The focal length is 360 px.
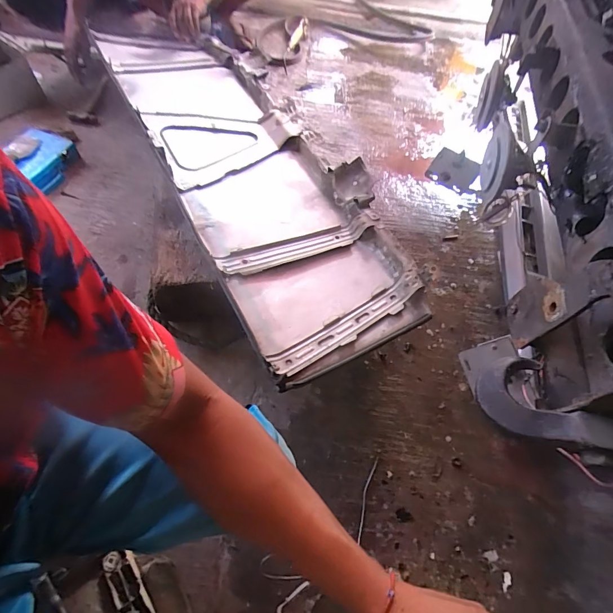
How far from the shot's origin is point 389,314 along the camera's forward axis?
2.410 feet

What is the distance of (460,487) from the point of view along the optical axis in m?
0.73

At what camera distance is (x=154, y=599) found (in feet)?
1.96

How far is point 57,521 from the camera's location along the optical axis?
15.61 inches

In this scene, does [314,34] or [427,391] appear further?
[314,34]

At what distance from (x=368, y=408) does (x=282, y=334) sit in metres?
0.28

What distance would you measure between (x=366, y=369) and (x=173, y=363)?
592 millimetres

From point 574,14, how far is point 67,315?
0.93 metres

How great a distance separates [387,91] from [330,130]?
48.1 centimetres

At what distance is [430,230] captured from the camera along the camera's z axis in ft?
3.66

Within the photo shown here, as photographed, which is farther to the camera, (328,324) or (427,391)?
(427,391)

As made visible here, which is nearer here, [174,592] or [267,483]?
[267,483]

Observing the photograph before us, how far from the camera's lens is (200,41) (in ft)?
4.11

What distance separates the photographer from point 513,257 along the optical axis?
1.06 m

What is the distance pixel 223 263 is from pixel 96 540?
470 millimetres

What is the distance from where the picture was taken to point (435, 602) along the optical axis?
0.30 m

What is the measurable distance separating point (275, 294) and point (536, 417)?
0.51 m

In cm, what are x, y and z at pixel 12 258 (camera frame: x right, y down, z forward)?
(-15.4, -2.5, 19.0)

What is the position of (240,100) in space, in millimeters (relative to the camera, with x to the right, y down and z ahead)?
(-199, -625, 1097)

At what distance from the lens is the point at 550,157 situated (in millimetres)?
502

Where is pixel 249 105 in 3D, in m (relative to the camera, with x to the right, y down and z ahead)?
(-0.171, -0.601, 1.084)

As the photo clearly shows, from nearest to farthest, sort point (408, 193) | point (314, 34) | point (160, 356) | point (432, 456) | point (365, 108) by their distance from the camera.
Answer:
point (160, 356) < point (432, 456) < point (408, 193) < point (365, 108) < point (314, 34)

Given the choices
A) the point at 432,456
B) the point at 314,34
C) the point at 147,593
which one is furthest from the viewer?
the point at 314,34
